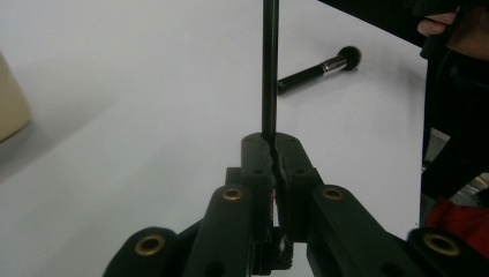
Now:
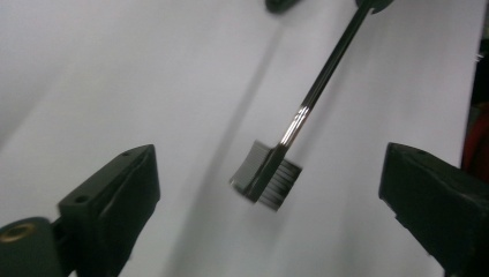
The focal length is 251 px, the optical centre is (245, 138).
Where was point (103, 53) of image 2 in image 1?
[150, 96]
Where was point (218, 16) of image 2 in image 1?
[239, 89]
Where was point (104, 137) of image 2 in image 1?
[140, 153]
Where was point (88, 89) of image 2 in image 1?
[134, 117]
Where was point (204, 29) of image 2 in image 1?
[228, 95]
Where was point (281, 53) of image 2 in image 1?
[283, 120]
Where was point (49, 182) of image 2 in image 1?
[87, 178]
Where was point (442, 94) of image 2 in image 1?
[402, 167]
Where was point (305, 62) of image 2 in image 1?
[300, 129]
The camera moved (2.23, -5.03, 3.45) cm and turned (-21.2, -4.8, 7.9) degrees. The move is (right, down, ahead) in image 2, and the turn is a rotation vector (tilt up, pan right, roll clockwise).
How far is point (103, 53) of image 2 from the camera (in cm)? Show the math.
In image 1: (150, 96)
Lens distortion: small
Corrected for the turn = (150, 96) rotated by (21.2, 4.8, -7.9) degrees = (151, 7)
Parallax in x = 151 - 103 = 48 px
Pixels from centre = 151 - 245 = -94 px
Depth = (focal length × move right - pixels from centre × move ahead) / parallax = (251 × 2.23 - (-94) × 3.45) / 48 = (559.73 - (-324.3)) / 48 = 884.03 / 48 = 18.4 cm
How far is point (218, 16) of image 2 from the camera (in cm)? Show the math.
In image 1: (239, 89)
Lens distortion: small
Corrected for the turn = (239, 89) rotated by (21.2, 4.8, -7.9) degrees = (246, -20)
Parallax in y = -20 - 16 = -36 px
Pixels from centre = -20 - 138 = -158 px
Depth = (focal length × move down - pixels from centre × move ahead) / parallax = (251 × (-5.03) - (-158) × 3.45) / (-36) = (-1262.53 - (-545.1)) / (-36) = -717.43 / (-36) = 19.9 cm
